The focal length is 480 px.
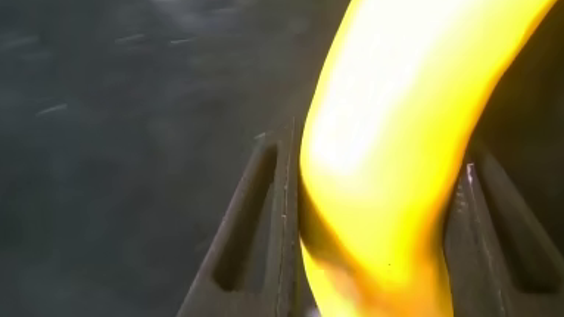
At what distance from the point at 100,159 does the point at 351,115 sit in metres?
0.14

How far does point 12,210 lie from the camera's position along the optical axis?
0.24 meters

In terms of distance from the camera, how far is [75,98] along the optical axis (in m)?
0.20

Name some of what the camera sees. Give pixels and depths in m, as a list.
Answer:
- banana (410, 158): 0.097 m

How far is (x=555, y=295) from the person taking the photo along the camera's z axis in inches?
2.91

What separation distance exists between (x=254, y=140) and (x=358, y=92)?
0.09 meters

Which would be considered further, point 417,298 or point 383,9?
point 417,298

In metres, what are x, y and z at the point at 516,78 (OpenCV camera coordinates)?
(0.071, -0.024, 0.138)

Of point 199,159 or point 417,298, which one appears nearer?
point 417,298

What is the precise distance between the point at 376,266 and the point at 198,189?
10.4cm

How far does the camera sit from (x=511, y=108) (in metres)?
0.14

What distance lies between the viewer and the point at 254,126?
17.6 cm

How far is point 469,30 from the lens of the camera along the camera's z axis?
0.284 feet

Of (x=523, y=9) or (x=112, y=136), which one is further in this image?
(x=112, y=136)

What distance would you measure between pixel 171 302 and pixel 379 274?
14.3 centimetres

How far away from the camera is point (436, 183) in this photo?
100mm

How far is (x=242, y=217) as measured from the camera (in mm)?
97

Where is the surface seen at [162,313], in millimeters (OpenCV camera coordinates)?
(-55, 73, 231)
